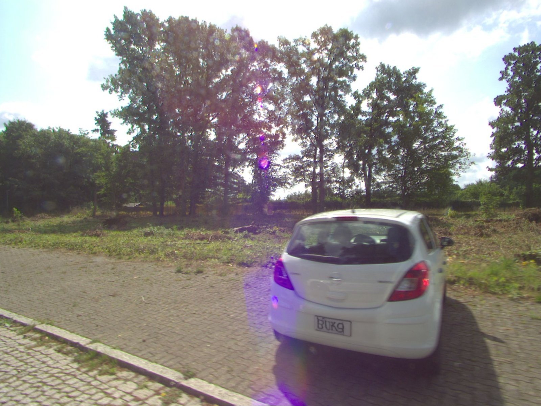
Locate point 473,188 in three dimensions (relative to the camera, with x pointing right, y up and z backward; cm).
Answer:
(3186, 211, -5268)

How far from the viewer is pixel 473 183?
52129 mm

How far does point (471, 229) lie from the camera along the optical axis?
2103cm

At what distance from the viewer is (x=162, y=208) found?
4904 cm

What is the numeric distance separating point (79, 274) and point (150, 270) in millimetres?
1604

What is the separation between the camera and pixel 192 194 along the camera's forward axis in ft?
144

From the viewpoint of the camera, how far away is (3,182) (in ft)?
221

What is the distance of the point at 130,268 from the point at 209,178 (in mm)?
39282

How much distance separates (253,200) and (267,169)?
4656 millimetres

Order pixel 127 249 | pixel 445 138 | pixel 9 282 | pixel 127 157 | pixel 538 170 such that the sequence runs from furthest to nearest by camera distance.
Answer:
pixel 127 157
pixel 538 170
pixel 445 138
pixel 127 249
pixel 9 282

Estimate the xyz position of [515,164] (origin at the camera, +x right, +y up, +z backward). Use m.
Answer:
(32.91, 4.90, -45.25)

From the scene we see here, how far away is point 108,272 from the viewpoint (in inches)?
313

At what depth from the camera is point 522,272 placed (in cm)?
619

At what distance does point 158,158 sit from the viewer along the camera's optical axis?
46002 mm

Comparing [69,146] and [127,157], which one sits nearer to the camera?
[127,157]

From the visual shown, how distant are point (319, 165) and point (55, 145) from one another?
48570mm

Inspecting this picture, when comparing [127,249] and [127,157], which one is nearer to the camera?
[127,249]

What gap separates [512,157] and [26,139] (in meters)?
83.1

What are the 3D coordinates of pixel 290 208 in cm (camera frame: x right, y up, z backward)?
(312, -87, -5320)

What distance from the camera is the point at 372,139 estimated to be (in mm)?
45744

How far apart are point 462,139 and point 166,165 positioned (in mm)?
39065

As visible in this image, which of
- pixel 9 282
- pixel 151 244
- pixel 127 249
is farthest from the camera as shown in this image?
pixel 151 244

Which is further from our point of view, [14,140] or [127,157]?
[14,140]
